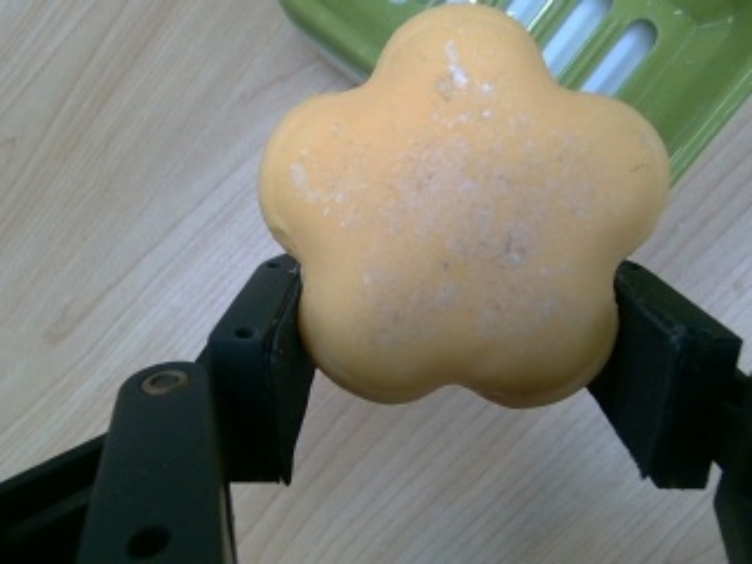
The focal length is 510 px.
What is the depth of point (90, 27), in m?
0.179
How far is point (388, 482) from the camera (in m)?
0.188
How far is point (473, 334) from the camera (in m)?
0.075
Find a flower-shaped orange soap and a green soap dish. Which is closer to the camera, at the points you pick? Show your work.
Flower-shaped orange soap: at (466, 182), depth ≈ 7.2 cm
Green soap dish: at (680, 55), depth ≈ 14.4 cm
Comparison: 7.2 < 14.4
Closer: flower-shaped orange soap
